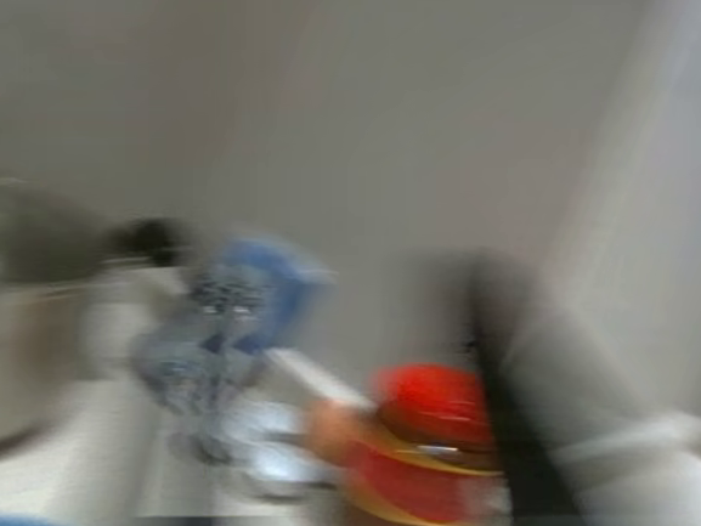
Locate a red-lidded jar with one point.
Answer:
(414, 464)

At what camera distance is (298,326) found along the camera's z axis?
0.652 meters

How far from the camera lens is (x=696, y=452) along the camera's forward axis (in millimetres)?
644

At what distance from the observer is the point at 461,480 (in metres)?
0.466

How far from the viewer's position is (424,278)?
58.8cm

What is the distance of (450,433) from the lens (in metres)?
0.466

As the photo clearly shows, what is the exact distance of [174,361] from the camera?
1.991 ft

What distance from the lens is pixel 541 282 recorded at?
532 mm

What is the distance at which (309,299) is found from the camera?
2.125 feet
